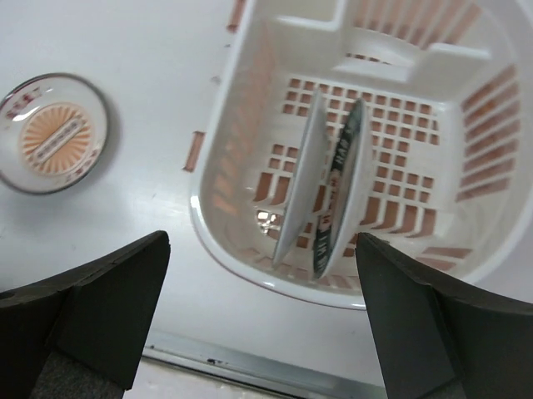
Fingertips: closer than 0.27 m to the dish rack @ [435, 68]? True or false? false
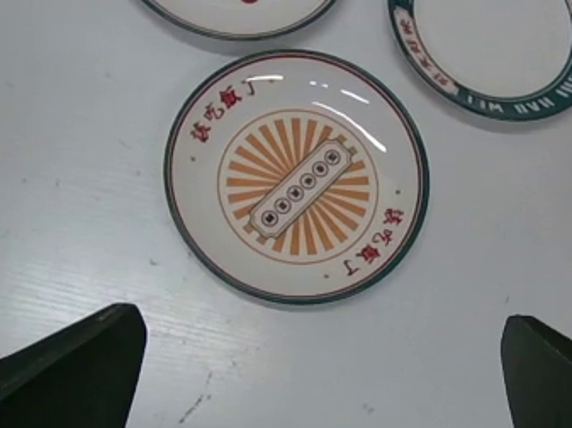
Fingertips: closer than 0.16 m to the plate @ [299, 168]? True or false? false
